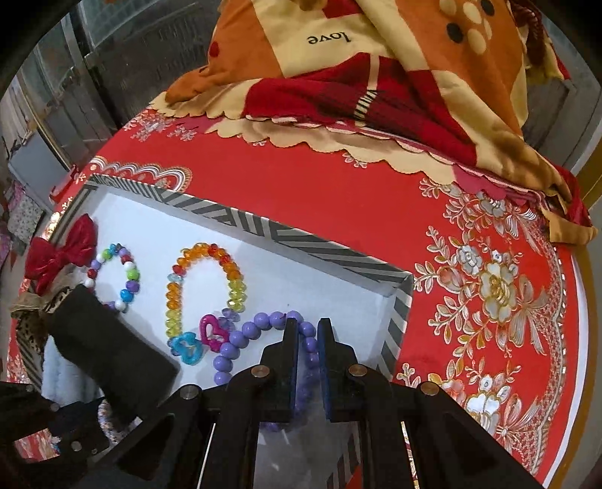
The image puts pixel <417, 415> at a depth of 0.059 metres.
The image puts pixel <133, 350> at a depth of 0.106 metres.
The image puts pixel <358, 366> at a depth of 0.080 metres.
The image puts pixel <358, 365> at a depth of 0.081 metres.
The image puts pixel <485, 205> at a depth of 0.174 metres.
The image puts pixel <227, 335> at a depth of 0.128 metres.
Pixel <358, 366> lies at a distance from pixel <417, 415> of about 0.030 metres.
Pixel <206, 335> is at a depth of 0.128 metres.
